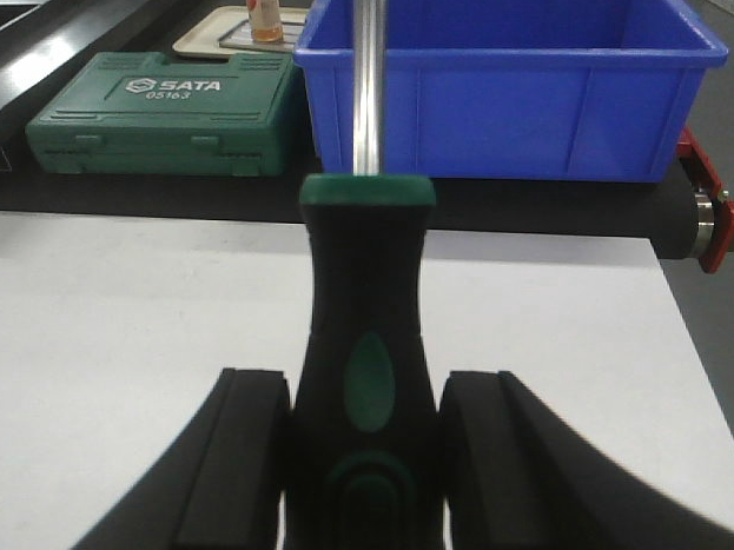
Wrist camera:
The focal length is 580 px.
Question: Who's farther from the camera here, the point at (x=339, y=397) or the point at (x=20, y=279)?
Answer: the point at (x=20, y=279)

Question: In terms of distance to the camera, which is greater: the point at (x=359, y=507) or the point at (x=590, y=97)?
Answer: the point at (x=590, y=97)

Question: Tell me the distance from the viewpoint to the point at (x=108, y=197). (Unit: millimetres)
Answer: about 801 millimetres

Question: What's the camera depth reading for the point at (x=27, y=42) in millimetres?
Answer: about 1161 millimetres

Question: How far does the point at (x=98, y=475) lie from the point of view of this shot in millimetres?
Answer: about 510 millimetres

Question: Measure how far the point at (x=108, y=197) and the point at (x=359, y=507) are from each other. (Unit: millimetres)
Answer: about 799 millimetres

